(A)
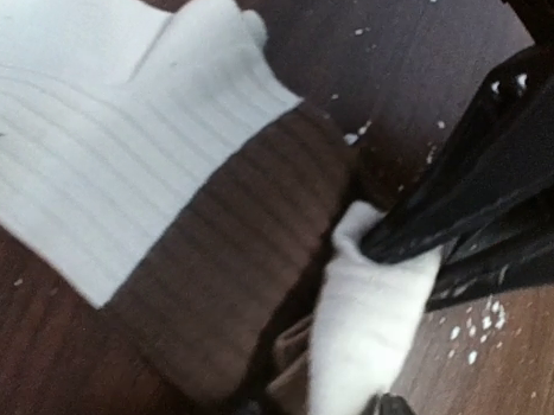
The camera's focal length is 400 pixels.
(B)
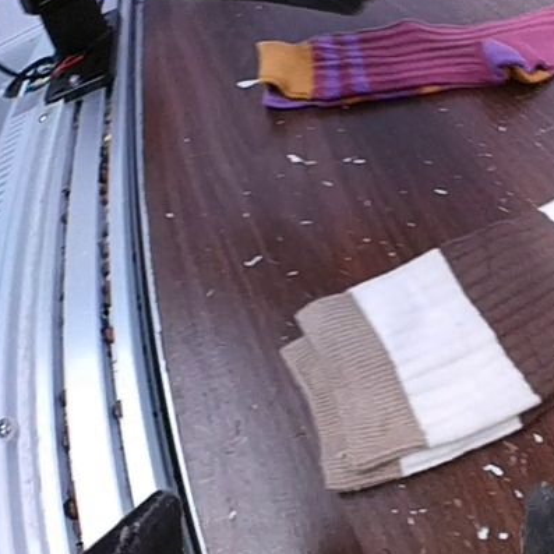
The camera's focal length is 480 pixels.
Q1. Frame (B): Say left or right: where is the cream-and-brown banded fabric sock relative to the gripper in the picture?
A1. right

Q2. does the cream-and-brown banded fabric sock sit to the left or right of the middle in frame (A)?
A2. left

